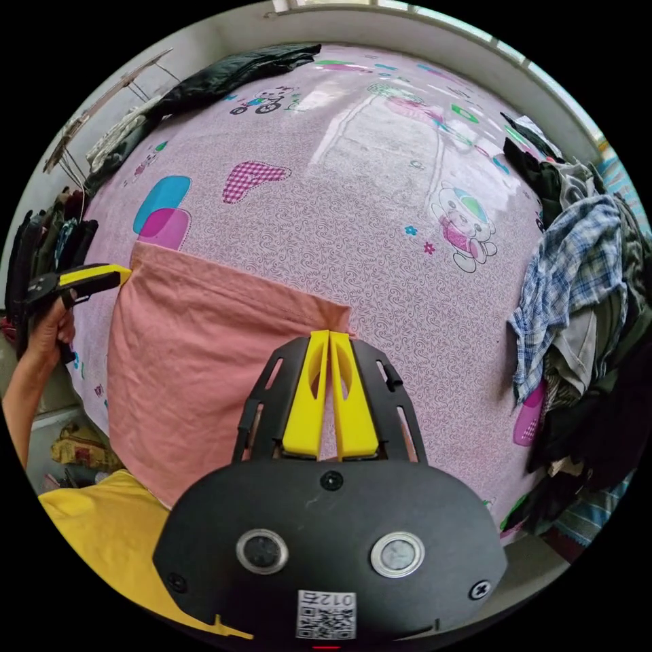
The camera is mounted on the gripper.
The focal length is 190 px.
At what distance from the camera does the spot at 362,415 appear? 7 centimeters
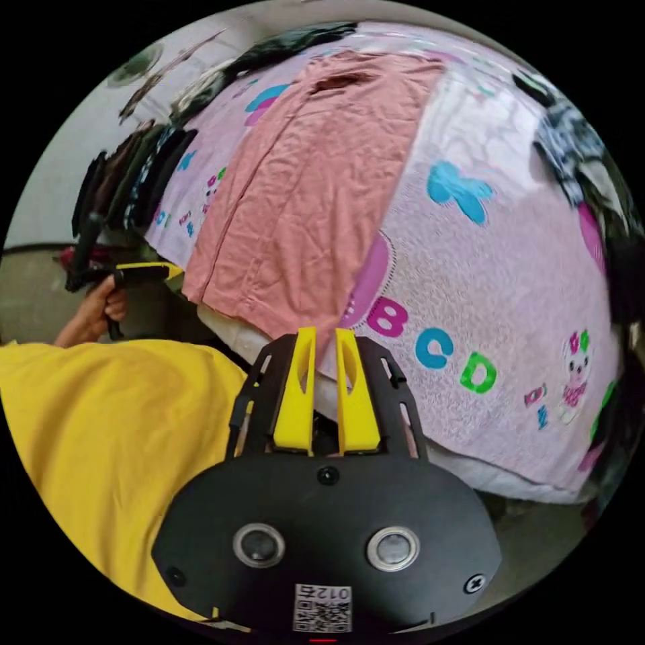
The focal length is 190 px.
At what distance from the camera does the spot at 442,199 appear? 17 centimeters
